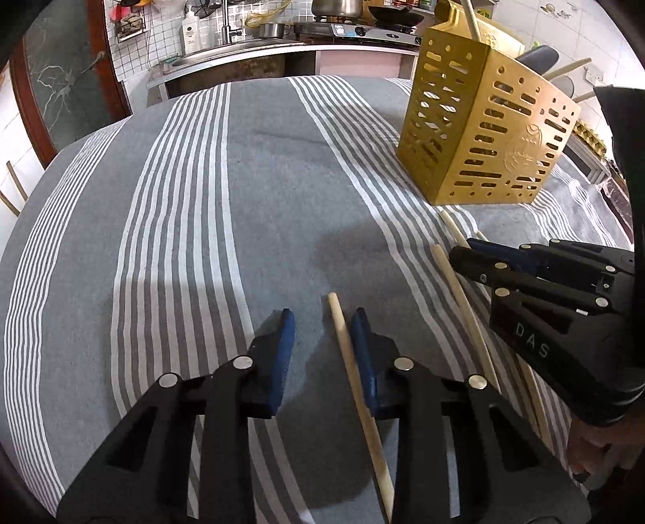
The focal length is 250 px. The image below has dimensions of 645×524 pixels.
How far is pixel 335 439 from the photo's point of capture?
0.087m

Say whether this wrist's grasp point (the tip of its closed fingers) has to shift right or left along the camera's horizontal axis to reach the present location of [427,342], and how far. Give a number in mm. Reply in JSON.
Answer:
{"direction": "right", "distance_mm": 55}

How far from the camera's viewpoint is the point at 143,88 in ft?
2.534

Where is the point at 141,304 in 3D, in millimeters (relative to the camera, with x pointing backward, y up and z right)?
(-113, -27, -103)

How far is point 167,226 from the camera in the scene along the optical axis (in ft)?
0.472

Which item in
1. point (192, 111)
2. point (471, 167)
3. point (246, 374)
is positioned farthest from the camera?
point (192, 111)

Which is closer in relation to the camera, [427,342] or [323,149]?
[427,342]

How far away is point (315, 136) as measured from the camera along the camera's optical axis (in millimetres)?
212

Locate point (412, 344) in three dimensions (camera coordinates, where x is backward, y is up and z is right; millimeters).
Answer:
(-114, -44, 45)

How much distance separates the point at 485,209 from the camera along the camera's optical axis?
177 millimetres

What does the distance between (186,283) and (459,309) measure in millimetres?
155

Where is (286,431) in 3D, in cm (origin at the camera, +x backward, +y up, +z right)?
(-8.8, -7.6, -1.6)

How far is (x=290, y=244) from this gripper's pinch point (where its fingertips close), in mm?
47

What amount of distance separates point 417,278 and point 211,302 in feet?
0.373

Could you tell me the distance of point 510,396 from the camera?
94 millimetres

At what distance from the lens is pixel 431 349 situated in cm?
11.3

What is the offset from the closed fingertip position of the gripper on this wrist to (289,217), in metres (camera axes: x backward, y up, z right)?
(-0.024, 0.060, -0.020)

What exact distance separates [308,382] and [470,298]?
0.103 metres

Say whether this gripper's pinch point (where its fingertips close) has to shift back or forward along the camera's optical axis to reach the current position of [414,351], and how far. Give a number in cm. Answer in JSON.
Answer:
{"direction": "back", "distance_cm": 1.9}

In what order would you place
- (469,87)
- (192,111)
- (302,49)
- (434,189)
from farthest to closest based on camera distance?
(302,49), (192,111), (434,189), (469,87)

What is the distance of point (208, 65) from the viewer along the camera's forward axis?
0.533 meters

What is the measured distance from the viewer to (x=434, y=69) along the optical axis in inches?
4.91

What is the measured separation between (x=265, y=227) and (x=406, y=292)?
0.297ft

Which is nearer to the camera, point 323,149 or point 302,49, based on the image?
point 323,149

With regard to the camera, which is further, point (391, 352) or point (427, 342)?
point (427, 342)

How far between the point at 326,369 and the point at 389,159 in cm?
17.8

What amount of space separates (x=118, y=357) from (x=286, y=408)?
0.097 metres
